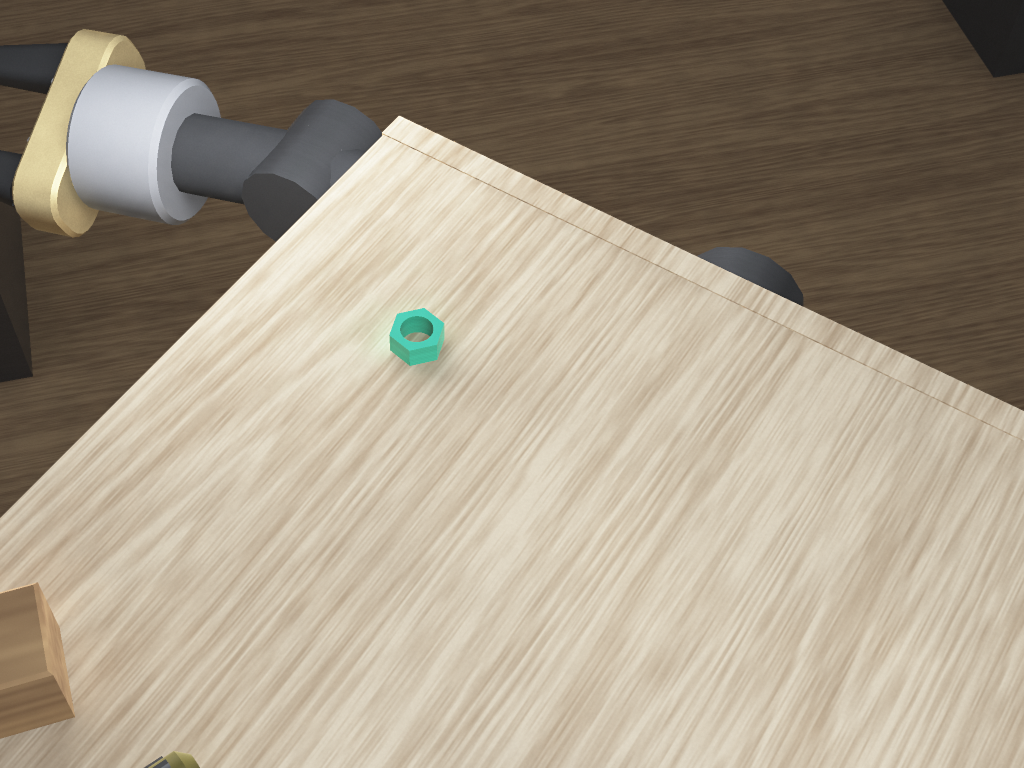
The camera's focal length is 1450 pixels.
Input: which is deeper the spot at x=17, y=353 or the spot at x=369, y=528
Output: The spot at x=17, y=353.
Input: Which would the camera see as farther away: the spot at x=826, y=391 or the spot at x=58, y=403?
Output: The spot at x=58, y=403.
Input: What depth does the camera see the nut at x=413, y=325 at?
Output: 38.4 cm.
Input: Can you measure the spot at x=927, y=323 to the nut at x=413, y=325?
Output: 211.3 cm.
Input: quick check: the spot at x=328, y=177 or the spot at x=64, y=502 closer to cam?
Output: The spot at x=64, y=502.
